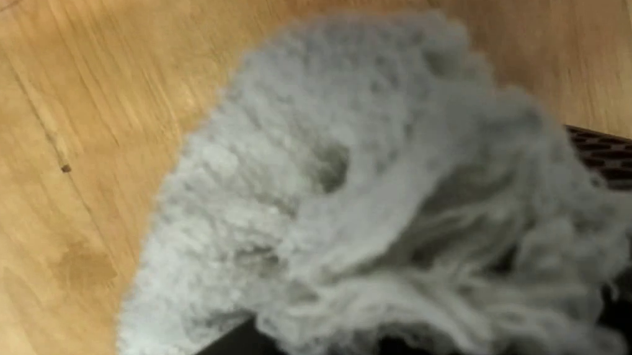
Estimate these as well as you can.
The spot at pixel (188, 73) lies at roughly 24 cm from the camera.
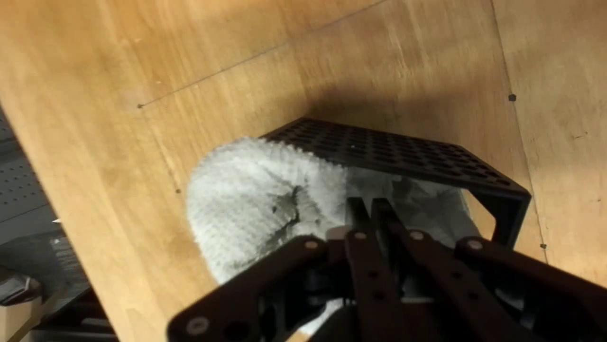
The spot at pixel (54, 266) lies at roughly 156 cm from the camera.
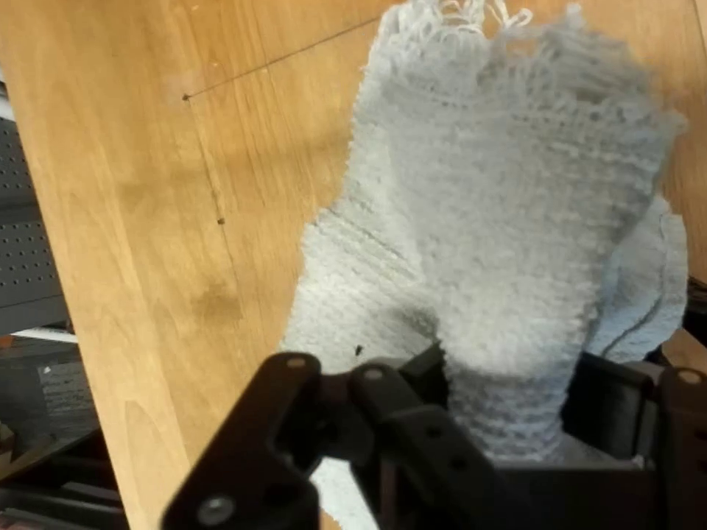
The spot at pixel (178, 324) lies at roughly 40 cm from the camera.
